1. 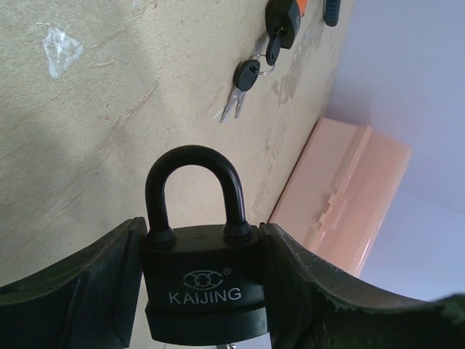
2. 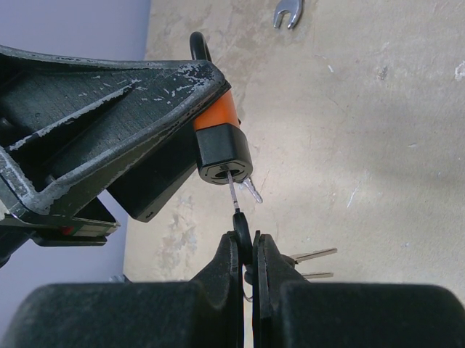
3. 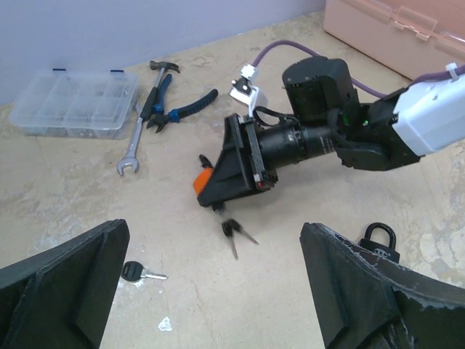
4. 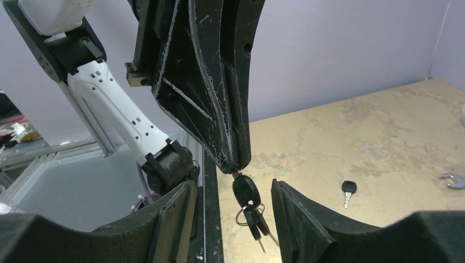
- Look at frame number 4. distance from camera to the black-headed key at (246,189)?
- roughly 15.8 centimetres
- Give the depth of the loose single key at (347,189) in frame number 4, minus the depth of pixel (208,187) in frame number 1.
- 15.8 centimetres
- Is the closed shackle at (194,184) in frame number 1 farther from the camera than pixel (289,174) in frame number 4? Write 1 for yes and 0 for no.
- 0
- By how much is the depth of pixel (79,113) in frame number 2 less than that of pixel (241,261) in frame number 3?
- 31.2 centimetres
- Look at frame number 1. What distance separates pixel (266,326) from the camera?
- roughly 14.3 centimetres
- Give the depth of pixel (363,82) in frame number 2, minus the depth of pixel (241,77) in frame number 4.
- 10.4 centimetres
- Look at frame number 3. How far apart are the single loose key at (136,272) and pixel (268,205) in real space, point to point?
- roughly 21.2 centimetres
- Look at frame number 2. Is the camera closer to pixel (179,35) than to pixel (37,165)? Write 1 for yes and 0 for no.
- 0
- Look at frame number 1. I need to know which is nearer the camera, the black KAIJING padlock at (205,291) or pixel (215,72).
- the black KAIJING padlock at (205,291)
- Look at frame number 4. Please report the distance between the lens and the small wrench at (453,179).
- roughly 43.3 centimetres
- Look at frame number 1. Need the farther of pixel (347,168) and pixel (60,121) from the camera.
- pixel (347,168)
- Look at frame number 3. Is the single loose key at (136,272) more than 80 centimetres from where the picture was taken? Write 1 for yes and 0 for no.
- 0
